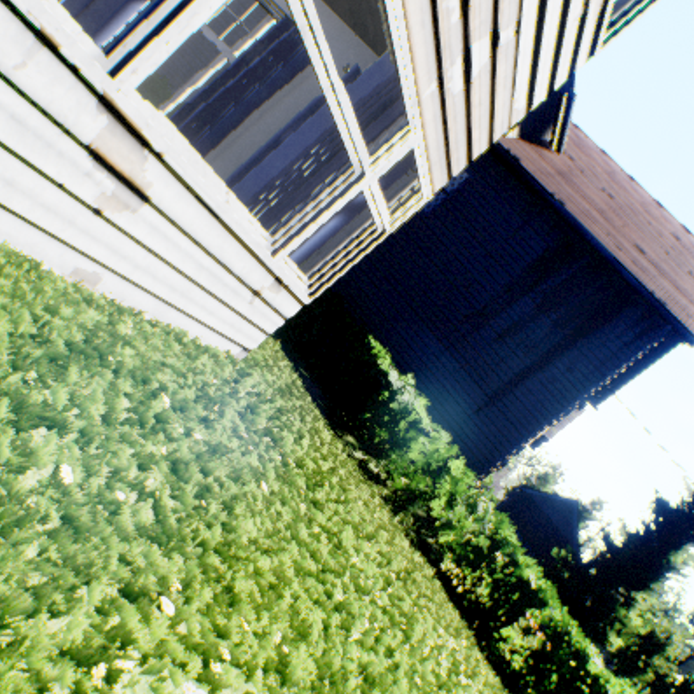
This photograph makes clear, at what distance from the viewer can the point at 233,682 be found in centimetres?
236

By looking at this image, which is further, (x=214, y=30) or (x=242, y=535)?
(x=214, y=30)

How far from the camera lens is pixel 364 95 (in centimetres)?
469

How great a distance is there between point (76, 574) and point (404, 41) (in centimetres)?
356

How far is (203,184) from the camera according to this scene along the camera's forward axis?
3583 mm

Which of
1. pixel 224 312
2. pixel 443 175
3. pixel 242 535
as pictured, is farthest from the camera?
pixel 443 175

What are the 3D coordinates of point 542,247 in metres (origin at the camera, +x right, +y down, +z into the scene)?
(4.85, -2.36, 14.32)

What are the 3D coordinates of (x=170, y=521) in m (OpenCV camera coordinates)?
(-0.87, 0.87, 2.65)

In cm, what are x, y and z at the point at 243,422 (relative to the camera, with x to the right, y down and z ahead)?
(-84, 64, 454)

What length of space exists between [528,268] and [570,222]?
1359 mm

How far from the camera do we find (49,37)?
8.03ft

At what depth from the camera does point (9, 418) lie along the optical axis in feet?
6.59

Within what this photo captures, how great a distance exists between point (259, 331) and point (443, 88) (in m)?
2.58

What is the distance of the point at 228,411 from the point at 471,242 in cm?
1163

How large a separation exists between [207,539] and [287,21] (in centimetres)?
593

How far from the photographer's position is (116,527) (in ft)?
7.18

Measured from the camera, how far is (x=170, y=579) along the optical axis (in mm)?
2320

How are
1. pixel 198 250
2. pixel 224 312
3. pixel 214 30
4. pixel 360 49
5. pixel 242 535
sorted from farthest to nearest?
pixel 214 30 > pixel 360 49 > pixel 224 312 > pixel 198 250 > pixel 242 535

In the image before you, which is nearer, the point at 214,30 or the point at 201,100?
the point at 201,100

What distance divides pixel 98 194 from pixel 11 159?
50cm

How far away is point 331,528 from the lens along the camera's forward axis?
487 centimetres

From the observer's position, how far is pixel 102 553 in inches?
79.8
